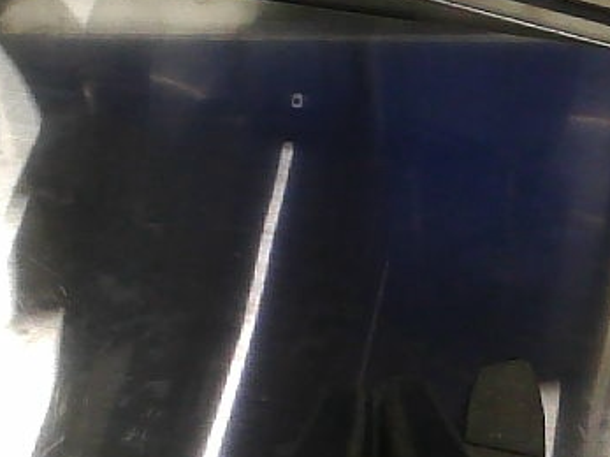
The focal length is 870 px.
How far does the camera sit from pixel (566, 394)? 38.1 centimeters
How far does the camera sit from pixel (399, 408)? 10.8 centimeters
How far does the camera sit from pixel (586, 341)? 40.3 centimeters
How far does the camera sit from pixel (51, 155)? 52.1 centimeters
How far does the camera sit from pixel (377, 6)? 64.9 centimeters
